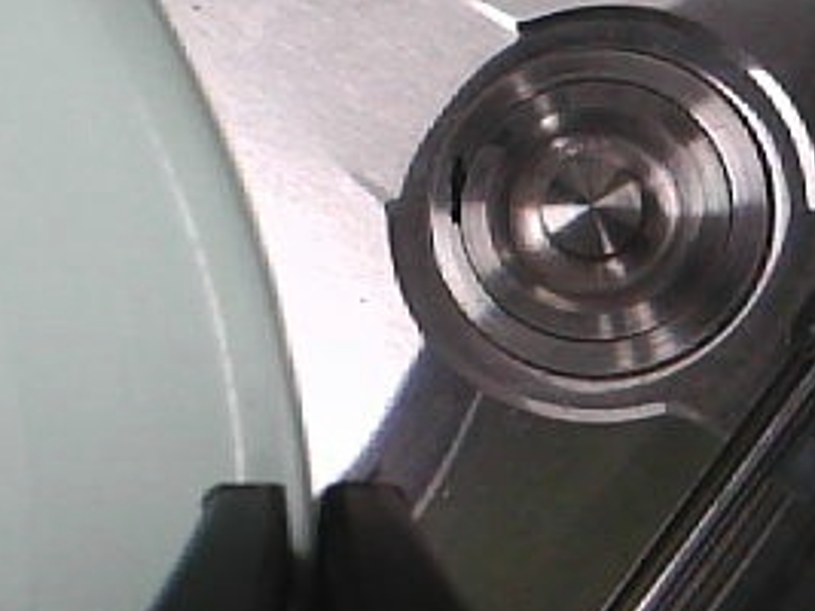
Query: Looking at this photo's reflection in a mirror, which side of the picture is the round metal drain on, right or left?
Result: left
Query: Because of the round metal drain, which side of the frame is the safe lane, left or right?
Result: left
